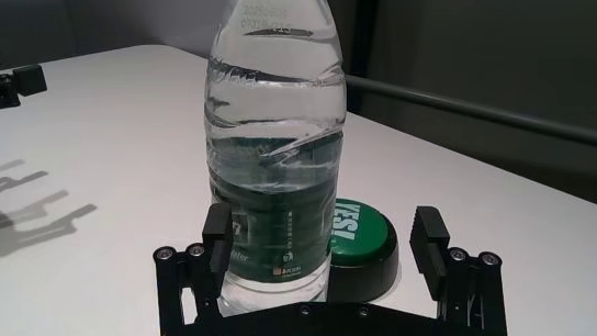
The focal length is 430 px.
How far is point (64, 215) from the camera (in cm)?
34.8
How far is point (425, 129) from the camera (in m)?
0.984
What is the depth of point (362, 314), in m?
0.112
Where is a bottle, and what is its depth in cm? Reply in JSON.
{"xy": [277, 115], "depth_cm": 16.8}
